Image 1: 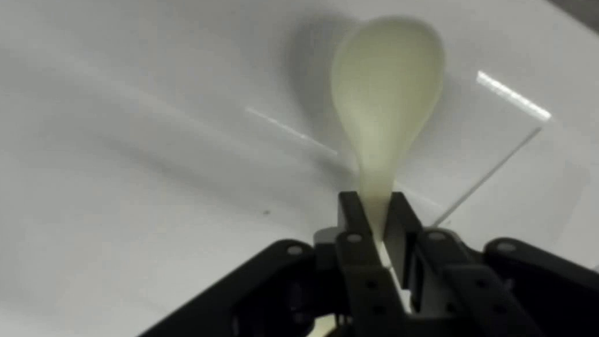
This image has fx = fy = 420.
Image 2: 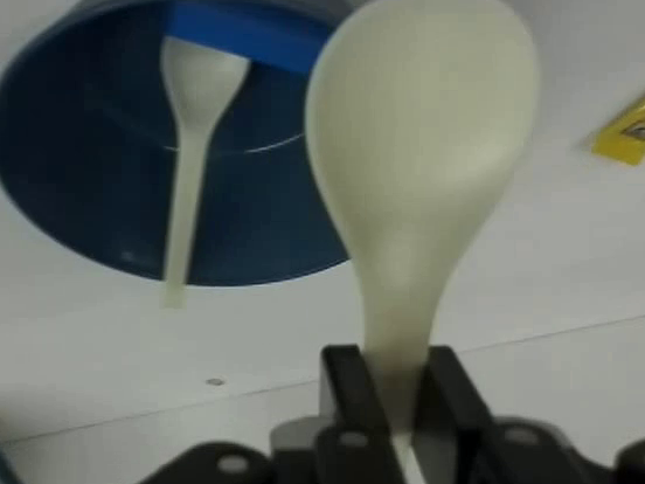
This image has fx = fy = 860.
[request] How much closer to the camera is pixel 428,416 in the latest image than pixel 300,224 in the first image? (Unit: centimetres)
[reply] 6.0 cm
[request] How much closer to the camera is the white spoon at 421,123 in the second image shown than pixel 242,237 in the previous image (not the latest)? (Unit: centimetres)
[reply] 5.0 cm
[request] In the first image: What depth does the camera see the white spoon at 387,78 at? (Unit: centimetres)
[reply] about 15.5 cm
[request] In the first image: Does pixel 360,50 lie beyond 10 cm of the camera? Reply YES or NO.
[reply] YES
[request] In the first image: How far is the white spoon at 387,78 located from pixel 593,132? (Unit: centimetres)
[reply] about 9.2 cm
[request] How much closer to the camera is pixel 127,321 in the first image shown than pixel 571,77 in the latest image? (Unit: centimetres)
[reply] 11.9 cm
